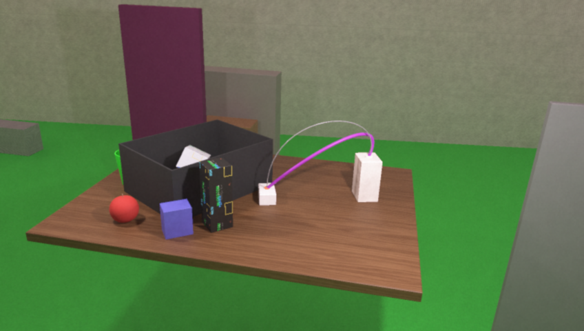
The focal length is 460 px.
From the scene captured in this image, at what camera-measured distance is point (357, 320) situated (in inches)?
85.00

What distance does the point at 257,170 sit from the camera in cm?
154.7

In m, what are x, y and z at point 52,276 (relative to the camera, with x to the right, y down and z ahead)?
(-1.243, 0.578, 2.386)

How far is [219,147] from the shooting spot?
177.5 cm

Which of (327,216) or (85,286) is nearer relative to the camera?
(327,216)

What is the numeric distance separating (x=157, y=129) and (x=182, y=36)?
1.918 feet

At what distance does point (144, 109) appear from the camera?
106.68 inches

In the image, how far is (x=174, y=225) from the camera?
1266 millimetres

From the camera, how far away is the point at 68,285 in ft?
7.621

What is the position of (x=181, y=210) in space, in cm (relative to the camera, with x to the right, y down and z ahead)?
(-30.3, 12.4, 125.8)

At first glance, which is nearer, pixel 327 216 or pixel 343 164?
pixel 327 216

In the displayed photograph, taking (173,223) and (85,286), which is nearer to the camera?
(173,223)

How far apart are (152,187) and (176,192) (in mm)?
116

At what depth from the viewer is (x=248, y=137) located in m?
1.638

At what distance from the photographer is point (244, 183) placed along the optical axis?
151.8 cm

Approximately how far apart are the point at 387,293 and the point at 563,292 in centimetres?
110.0

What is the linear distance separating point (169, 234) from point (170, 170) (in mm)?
178
